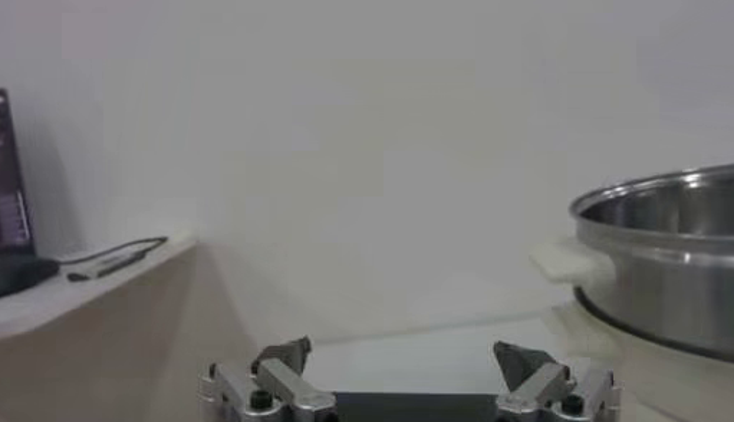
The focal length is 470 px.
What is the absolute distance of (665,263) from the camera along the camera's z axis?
0.28 metres

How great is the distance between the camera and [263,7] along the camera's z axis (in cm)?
68.0

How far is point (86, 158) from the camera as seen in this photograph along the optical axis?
0.75 meters

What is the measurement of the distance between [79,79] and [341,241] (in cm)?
46.2

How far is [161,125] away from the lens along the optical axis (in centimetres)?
72.7

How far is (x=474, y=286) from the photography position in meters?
0.71

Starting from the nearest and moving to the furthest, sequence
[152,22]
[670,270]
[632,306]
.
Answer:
[670,270]
[632,306]
[152,22]

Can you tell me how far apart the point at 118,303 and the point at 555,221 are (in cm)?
70.7

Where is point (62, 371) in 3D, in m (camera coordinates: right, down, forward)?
(-0.528, 0.278, 0.822)

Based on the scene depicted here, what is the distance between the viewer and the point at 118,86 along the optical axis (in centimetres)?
72.6

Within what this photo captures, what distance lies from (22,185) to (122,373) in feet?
1.12

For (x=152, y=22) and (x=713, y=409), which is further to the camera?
(x=152, y=22)

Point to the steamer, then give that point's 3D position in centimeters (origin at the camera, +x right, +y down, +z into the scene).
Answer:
[728, 261], at (20.0, 2.8, 24.9)

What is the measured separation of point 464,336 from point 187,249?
45.0cm

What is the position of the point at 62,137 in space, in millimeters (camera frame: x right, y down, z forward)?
(-471, -114, 751)

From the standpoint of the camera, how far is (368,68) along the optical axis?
0.68m

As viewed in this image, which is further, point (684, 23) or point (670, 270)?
point (684, 23)

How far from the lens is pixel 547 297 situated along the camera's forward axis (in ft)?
2.29
